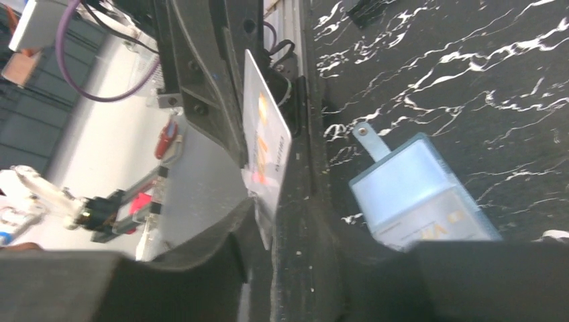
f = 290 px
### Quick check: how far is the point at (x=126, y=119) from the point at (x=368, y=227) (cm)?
about 245.1 cm

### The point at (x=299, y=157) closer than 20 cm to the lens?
no

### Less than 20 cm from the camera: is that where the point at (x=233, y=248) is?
yes

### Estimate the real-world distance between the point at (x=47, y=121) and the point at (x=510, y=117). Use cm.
about 247.2 cm

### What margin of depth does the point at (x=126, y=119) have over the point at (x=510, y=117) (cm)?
about 205.1 cm

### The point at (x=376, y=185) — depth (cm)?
about 32.9 cm

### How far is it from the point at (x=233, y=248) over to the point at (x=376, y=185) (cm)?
about 26.0 cm

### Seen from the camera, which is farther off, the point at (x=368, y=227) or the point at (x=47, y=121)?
the point at (x=47, y=121)

